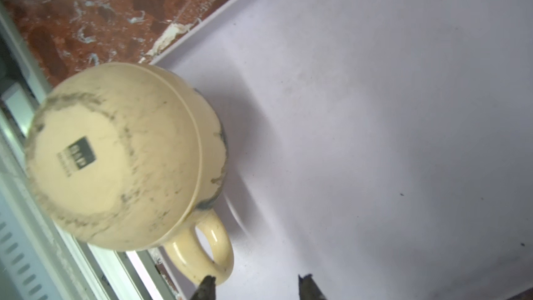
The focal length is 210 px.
Operator: If the hand sits mid-frame, which side of it, left or right, has less room to spare because of the tray near (381, 90)? Return JSON.
Robot: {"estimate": "right"}
Operator: If the gripper moved sideways into the cream mug, which side of the gripper, left or right, would trail behind the contact, as the camera sees it? Return JSON.
Robot: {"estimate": "right"}
Operator: To move the cream mug closer to the middle of the picture, which way would it have to go, right or left? Return JSON.
Robot: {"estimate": "right"}
